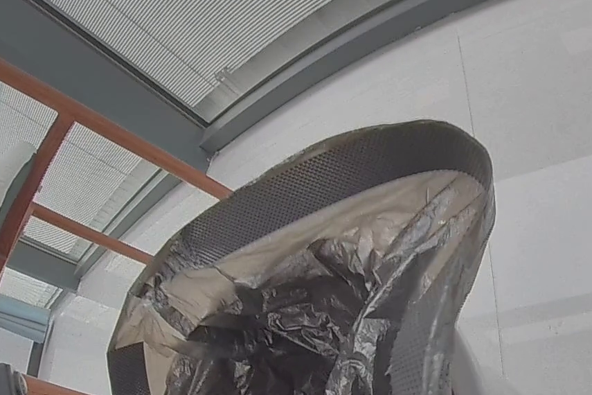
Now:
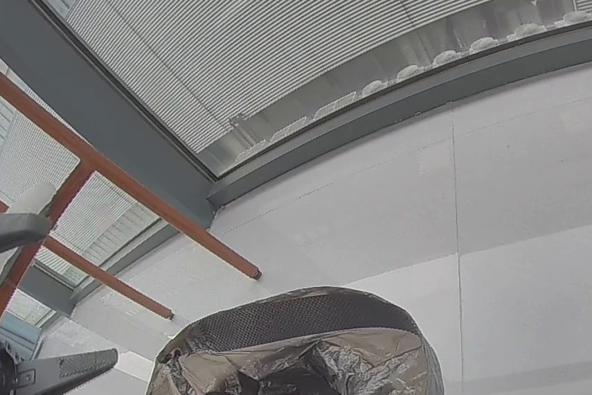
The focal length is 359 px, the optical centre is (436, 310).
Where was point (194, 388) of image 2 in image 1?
[186, 316]
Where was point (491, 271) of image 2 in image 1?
[515, 181]
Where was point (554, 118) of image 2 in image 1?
[569, 21]
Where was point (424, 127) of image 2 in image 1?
[425, 42]
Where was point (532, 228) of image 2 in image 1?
[557, 132]
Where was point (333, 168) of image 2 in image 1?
[330, 95]
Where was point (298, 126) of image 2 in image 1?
[288, 57]
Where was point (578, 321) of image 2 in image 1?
out of view
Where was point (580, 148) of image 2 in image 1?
out of view
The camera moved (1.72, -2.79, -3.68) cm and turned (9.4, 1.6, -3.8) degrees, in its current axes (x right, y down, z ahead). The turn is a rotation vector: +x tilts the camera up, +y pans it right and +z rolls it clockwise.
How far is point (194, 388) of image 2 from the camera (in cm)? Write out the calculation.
Match in image 1: (186, 316)
Lens distortion: too large to triangulate
Estimated depth ≈ 20.4 cm
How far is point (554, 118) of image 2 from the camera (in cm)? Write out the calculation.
Match in image 1: (569, 21)
Lens distortion: too large to triangulate
Estimated depth ≈ 56.8 cm
